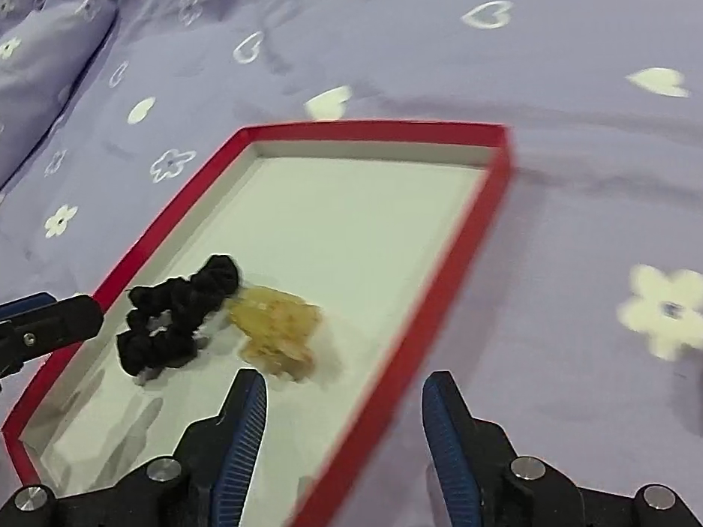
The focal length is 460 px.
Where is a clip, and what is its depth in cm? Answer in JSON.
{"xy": [277, 330], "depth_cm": 19.6}
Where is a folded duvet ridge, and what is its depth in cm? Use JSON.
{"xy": [30, 64], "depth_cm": 52.6}
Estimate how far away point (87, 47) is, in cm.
59.1
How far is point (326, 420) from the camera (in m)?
0.184
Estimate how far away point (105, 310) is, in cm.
27.9
